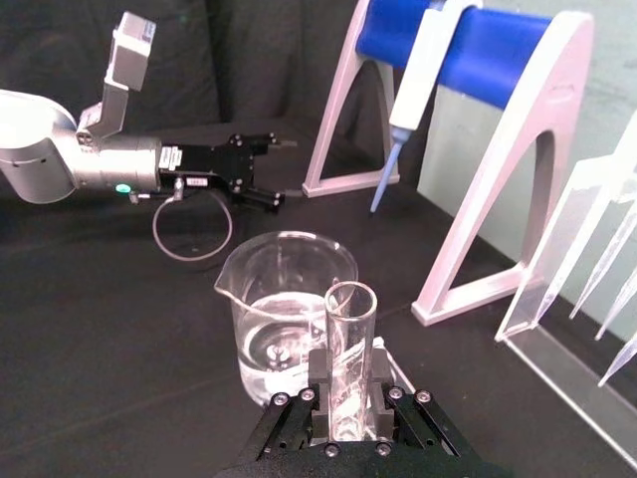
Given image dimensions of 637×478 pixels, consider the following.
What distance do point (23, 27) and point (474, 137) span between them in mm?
850

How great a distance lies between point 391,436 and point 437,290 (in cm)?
25.9

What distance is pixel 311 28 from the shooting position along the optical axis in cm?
78.8

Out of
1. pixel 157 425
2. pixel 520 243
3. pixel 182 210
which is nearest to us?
pixel 157 425

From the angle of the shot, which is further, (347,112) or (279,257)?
(347,112)

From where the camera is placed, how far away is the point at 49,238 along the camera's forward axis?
48.1 centimetres

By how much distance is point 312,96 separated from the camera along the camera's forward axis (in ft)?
2.882

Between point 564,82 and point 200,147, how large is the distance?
0.340 m

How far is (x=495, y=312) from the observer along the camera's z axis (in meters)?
0.416

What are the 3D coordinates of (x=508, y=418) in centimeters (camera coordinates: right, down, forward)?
(15.6, 14.7, 31.9)

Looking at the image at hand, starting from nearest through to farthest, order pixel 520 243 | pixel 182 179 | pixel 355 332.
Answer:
pixel 355 332 < pixel 182 179 < pixel 520 243

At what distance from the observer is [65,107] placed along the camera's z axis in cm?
70.5

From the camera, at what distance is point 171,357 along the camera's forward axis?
352 millimetres

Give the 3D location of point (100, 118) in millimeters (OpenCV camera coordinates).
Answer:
(-193, -108, 346)

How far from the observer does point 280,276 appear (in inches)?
12.94

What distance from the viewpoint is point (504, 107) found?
0.316 m

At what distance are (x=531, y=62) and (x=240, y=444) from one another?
358mm

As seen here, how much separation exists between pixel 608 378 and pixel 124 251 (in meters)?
0.519

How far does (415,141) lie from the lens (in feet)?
3.019

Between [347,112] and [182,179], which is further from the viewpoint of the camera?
[347,112]

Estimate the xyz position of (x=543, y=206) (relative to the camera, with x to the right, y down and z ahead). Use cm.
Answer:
(21.9, -3.2, 37.7)

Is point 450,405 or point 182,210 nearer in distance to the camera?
point 450,405

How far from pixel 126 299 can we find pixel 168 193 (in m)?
0.120
